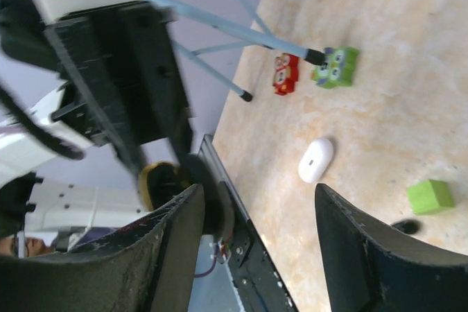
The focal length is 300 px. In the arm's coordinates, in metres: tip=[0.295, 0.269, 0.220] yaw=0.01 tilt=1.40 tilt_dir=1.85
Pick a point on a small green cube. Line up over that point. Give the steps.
Small green cube: at (430, 197)
Going straight down, the gripper lands at: (465, 221)
Error right in the picture ≈ -0.012 m
Error up in the picture ≈ 0.019 m
Picture right, in the arm's axes = (cos(yaw), sin(yaw)) = (cos(0.01), sin(0.01)) = (1.000, 0.010)
Picture up, in the arm's axes = (-sin(yaw), cos(yaw)) = (-0.010, 1.000)
Move = error right × picture right + error up × picture up = -0.012 × (1.000, 0.010) + 0.019 × (-0.010, 1.000) = (-0.012, 0.019) m
Goal = tip + move = (0.295, 0.269) + (-0.012, 0.019) = (0.283, 0.288) m
Length of the move = √((-0.012)² + 0.019²) = 0.022 m
Already lined up (within 0.02 m)? 0.022 ≥ 0.02, so no
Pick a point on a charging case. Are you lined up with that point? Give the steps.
Charging case: at (317, 156)
Going straight down, the gripper lands at: (465, 221)
Error right in the picture ≈ -0.150 m
Error up in the picture ≈ 0.101 m
Picture right, in the arm's axes = (cos(yaw), sin(yaw)) = (cos(0.01), sin(0.01)) = (1.000, 0.010)
Picture up, in the arm's axes = (-sin(yaw), cos(yaw)) = (-0.010, 1.000)
Move = error right × picture right + error up × picture up = -0.150 × (1.000, 0.010) + 0.101 × (-0.010, 1.000) = (-0.151, 0.100) m
Goal = tip + move = (0.295, 0.269) + (-0.151, 0.100) = (0.144, 0.369) m
Length of the move = √((-0.151)² + 0.100²) = 0.181 m
Lined up (within 0.02 m)? 0.181 ≥ 0.02, so no
